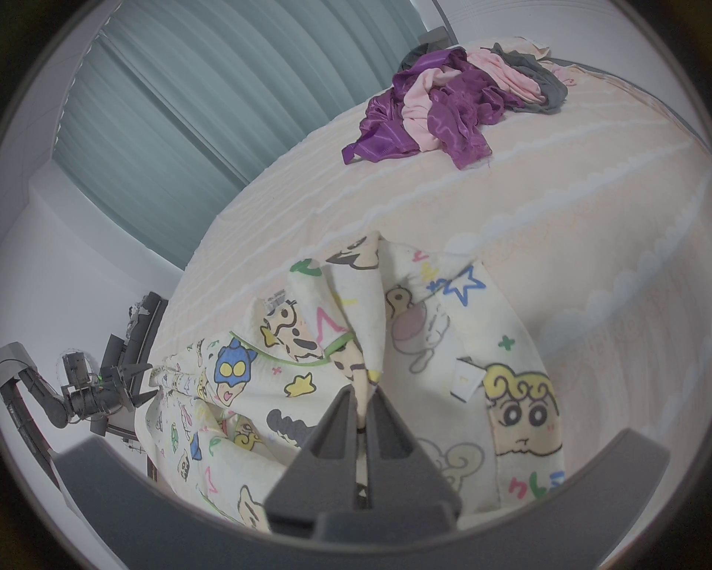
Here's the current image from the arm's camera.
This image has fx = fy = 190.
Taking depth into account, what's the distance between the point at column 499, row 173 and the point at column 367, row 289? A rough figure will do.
6 inches

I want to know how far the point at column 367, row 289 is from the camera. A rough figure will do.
3 inches

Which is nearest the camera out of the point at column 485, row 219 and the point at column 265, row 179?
the point at column 485, row 219

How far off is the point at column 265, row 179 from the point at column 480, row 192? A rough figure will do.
35 inches

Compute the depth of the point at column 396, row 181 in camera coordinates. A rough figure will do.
8 inches

